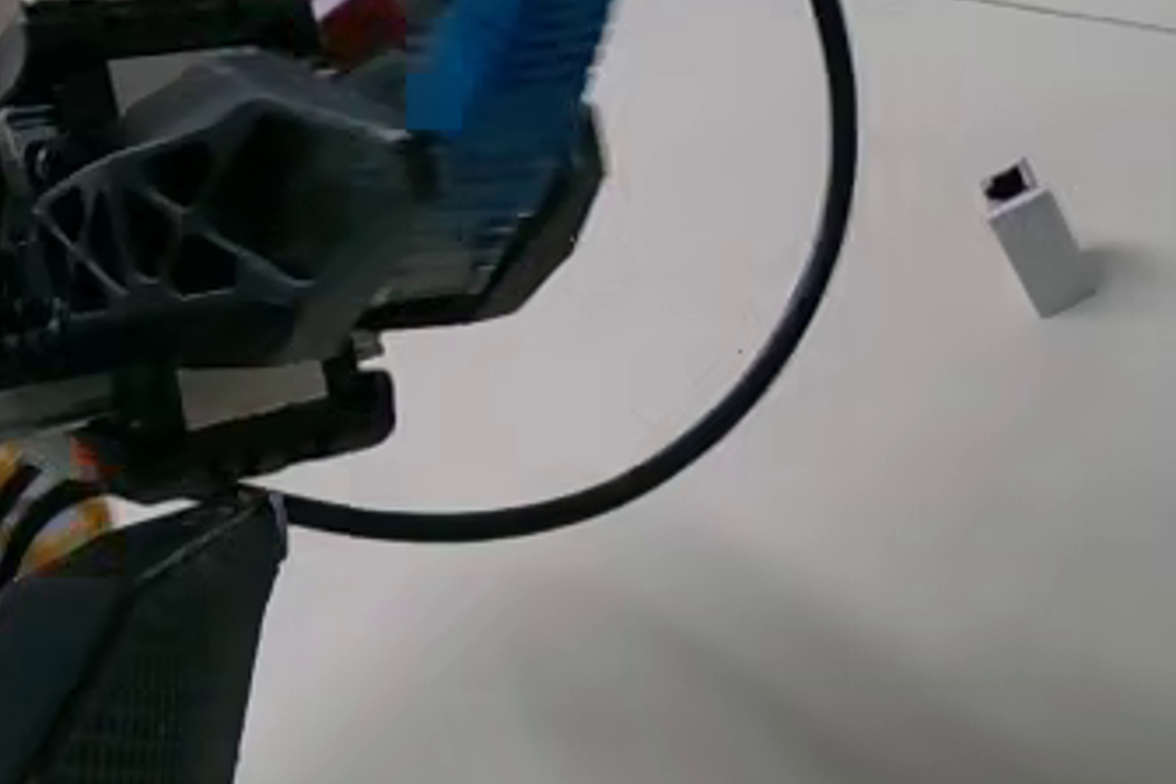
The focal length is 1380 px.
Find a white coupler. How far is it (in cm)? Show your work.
Pixel: (1034, 239)
Edges: (996, 173), (1073, 302)
Apparent span = sqrt((1073 - 996)^2 + (302 - 173)^2) = 150 px
Physical span ≈ 3.8 cm
Depth = focal length * physical span / apparent span = 1380 * 3.8 / 150 = 35.0 cm
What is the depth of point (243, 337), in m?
0.131
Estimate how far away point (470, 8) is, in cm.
10.0
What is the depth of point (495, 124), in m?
0.104
